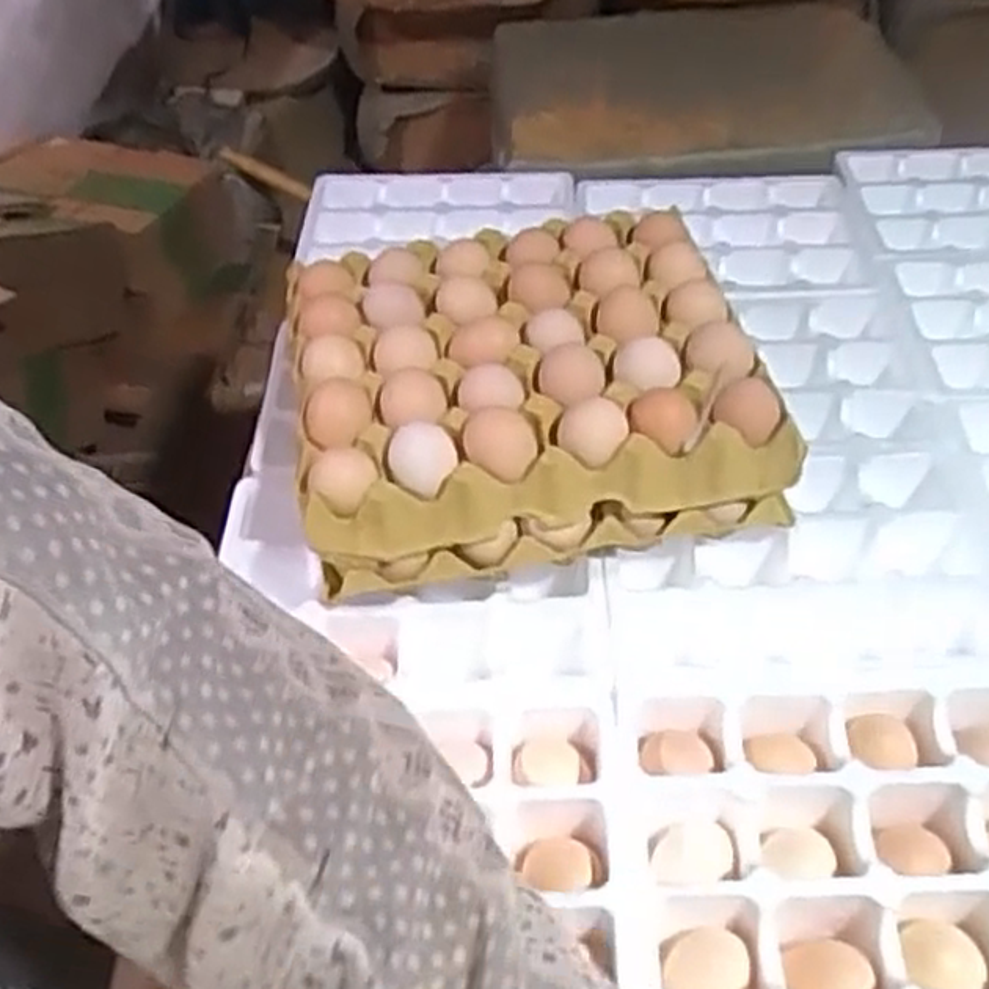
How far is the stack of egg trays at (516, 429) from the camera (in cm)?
70.3
